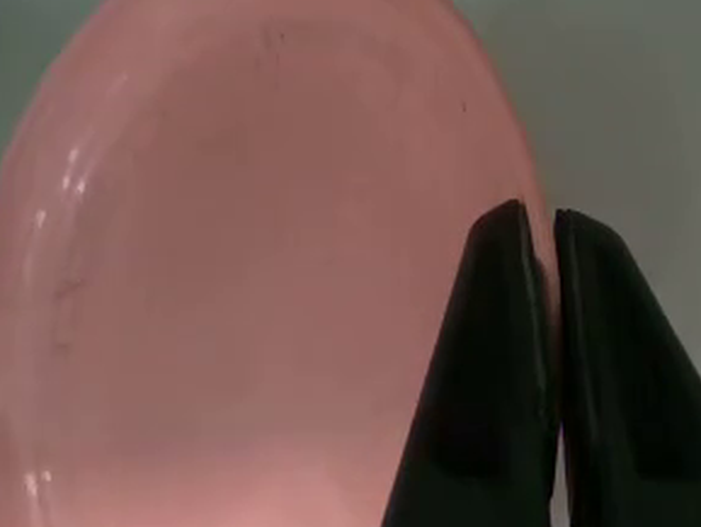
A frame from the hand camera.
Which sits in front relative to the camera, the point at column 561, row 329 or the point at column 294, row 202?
the point at column 561, row 329
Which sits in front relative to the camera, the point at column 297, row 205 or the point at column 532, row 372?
the point at column 532, row 372
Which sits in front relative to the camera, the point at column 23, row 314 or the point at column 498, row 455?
the point at column 498, row 455
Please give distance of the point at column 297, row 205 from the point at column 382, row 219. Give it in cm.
2.2 centimetres
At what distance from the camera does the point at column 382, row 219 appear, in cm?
14.5 centimetres
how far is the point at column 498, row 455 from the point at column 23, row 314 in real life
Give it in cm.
14.7 centimetres
